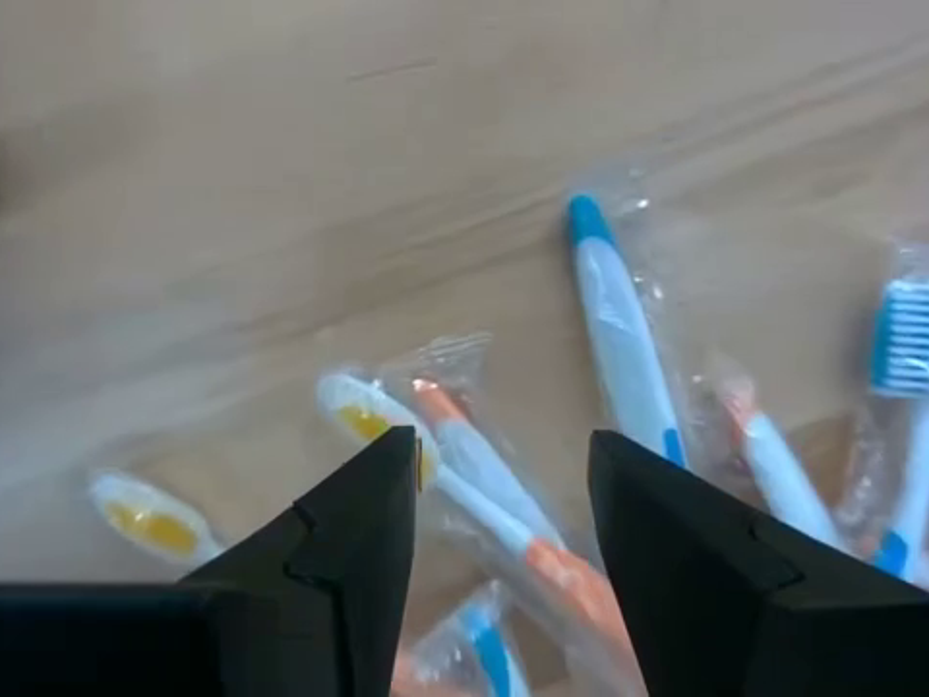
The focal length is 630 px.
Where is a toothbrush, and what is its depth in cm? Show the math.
Pixel: (624, 349)
Edge pixels: (592, 342), (648, 325)
Size in pixels = √((648 − 592)² + (342 − 325)²) = 59 px
True size ≈ 1.4 cm
Depth = focal length × true size / size in pixels = 630 × 1.4 / 59 = 14.9 cm
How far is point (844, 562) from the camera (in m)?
0.06
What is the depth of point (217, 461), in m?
0.16
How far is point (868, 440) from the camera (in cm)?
16.6
